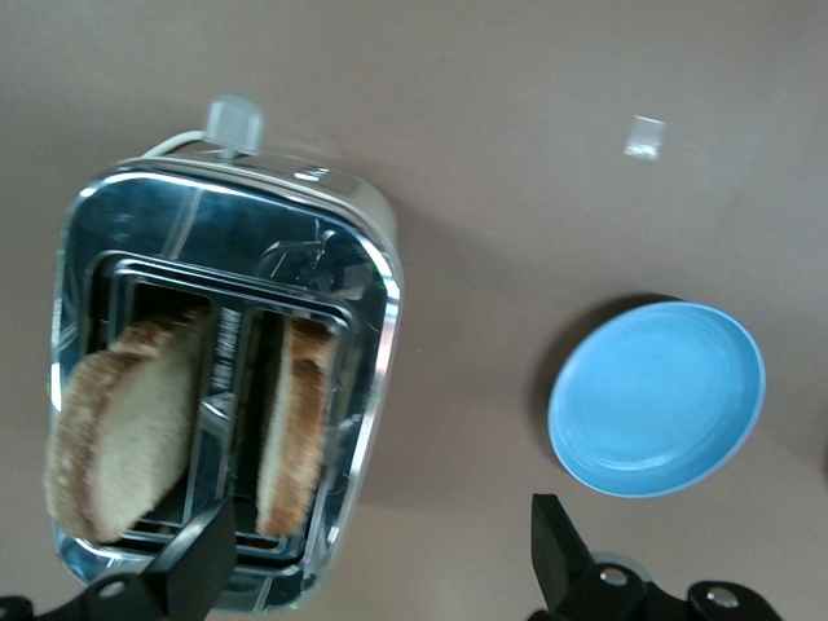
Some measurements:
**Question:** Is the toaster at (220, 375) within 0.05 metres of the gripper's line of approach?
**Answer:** No

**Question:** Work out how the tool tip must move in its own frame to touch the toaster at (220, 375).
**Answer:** 0.083 metres to the left, 0.028 metres up and 0.074 metres forward

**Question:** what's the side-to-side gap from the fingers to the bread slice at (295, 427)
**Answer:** 0.044 metres to the left

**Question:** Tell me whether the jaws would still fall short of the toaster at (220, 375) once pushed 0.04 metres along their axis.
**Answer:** Yes

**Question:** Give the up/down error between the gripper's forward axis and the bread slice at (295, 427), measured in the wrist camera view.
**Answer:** 0.008 metres up

